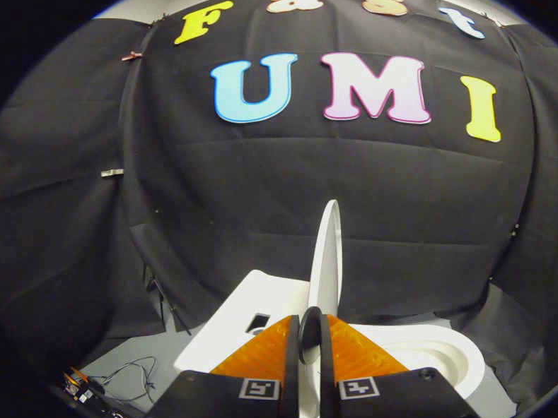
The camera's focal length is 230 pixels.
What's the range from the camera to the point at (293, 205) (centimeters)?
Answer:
The depth is 86.6 cm.
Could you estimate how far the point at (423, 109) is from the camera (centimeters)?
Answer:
Around 60.2 cm.
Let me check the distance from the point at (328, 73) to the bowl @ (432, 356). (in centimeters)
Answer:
I'd say 115.1 cm.
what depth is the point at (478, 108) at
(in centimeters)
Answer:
Its depth is about 51.3 cm.
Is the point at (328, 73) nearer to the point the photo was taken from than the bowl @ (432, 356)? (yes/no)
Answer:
no
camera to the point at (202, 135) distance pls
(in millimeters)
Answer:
Its depth is about 851 mm.
